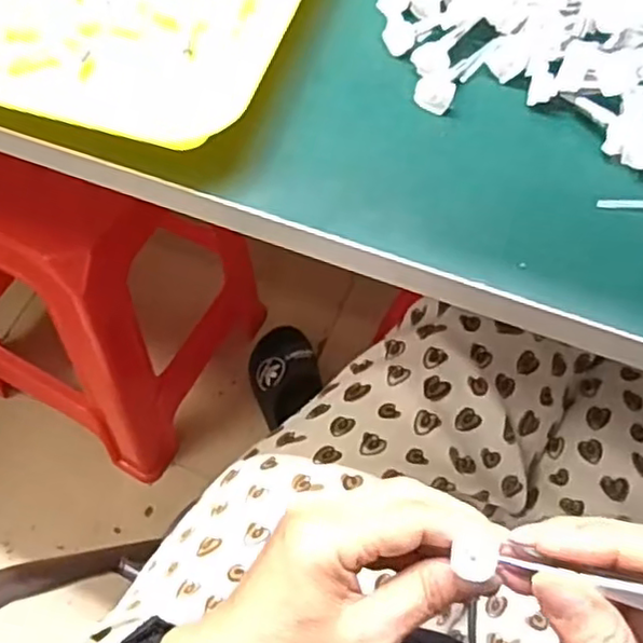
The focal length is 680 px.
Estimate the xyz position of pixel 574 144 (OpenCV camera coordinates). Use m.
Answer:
(0.122, -0.087, 0.371)

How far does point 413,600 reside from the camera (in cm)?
27.6

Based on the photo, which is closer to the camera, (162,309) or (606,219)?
(606,219)

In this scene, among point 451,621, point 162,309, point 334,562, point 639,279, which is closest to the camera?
point 334,562

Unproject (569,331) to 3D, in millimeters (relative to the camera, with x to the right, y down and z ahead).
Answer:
(107, 6, 326)

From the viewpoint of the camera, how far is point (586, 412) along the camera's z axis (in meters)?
0.535

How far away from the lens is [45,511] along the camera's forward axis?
94.9 cm

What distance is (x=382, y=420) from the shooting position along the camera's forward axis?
0.484 m

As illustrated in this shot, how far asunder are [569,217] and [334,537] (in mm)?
191

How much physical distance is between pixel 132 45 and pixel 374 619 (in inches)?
12.56

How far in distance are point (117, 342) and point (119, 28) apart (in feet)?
1.415

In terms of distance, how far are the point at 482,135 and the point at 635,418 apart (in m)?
0.269

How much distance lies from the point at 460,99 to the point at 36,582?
15.62 inches

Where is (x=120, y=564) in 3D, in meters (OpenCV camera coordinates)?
(-0.180, 0.217, 0.577)

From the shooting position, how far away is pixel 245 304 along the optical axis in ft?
3.428

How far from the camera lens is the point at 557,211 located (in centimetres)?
35.0

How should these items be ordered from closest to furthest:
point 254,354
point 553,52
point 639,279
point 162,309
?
point 639,279, point 553,52, point 162,309, point 254,354

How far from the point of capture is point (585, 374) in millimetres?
551

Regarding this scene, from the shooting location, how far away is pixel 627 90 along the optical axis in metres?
0.369

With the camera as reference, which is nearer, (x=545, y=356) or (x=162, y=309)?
(x=545, y=356)

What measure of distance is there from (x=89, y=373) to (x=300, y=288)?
46.1 cm

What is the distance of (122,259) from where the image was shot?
68.6 cm

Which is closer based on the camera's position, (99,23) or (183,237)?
(99,23)
